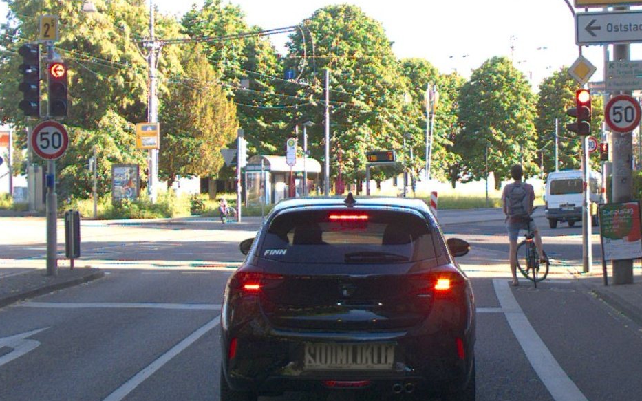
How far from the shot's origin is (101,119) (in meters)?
60.5

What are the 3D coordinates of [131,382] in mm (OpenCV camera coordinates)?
(-1473, 1360, 8812)

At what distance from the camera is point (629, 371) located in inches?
366

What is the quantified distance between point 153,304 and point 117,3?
1866 inches

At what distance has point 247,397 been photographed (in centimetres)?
729

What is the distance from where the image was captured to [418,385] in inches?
273

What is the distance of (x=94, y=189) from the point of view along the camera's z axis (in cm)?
5694

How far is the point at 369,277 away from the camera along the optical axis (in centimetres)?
694

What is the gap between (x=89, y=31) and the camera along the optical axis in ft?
193

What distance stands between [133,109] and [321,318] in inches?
2386

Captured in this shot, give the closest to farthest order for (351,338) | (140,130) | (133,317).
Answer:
(351,338)
(133,317)
(140,130)

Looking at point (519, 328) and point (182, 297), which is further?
point (182, 297)

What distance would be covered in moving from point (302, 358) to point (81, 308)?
824 cm

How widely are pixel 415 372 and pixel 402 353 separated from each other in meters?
0.16

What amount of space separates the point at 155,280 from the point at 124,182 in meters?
39.1

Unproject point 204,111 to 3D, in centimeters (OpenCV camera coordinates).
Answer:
(-690, -508, 6675)

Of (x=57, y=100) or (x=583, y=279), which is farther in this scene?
(x=57, y=100)

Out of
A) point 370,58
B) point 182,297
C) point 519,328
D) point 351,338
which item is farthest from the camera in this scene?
point 370,58

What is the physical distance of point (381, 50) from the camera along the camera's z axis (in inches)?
2976

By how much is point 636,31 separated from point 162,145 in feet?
132

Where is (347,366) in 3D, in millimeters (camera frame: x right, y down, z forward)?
(165, 976, 6869)

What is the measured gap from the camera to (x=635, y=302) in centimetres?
1381

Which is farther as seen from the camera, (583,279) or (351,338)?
(583,279)
